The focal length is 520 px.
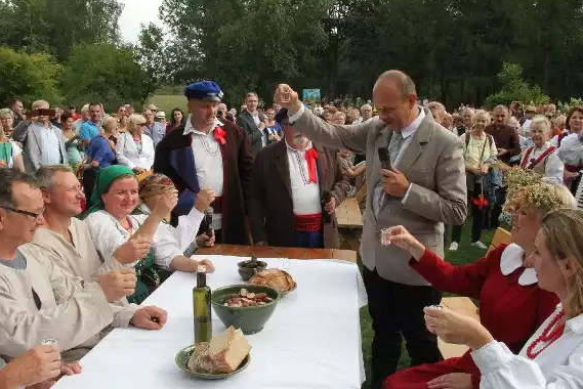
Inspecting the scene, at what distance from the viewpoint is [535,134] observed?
20.3 ft

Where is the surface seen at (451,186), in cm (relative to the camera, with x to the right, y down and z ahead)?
(89, -4, 287)

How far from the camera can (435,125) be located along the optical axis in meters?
2.91

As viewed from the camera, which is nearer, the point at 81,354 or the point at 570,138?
the point at 81,354

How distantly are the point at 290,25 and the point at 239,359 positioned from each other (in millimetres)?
29349

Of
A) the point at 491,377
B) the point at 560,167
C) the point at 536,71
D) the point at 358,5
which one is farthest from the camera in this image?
the point at 358,5

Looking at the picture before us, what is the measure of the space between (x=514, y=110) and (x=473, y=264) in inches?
457

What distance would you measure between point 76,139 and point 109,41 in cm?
2835

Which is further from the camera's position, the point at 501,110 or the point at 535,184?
the point at 501,110

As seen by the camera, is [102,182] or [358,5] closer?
[102,182]

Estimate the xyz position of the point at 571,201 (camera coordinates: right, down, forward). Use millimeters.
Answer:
(1165, 28, 2138)

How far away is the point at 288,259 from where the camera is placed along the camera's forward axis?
10.1ft

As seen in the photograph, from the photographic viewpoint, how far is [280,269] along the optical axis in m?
2.73

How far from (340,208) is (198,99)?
9.95ft

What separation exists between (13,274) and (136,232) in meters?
0.73

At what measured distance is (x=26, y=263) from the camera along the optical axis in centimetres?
213

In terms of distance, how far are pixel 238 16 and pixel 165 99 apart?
43.7 ft

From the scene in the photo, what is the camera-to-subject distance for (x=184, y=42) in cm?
3090

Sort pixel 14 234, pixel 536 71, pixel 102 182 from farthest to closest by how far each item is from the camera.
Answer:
pixel 536 71 → pixel 102 182 → pixel 14 234

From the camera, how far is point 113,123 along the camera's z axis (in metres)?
8.39

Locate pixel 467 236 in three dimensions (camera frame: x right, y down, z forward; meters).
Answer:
(2.56, 0.62, 7.49)

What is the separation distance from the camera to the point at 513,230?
2336 millimetres

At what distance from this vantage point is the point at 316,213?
12.5 ft
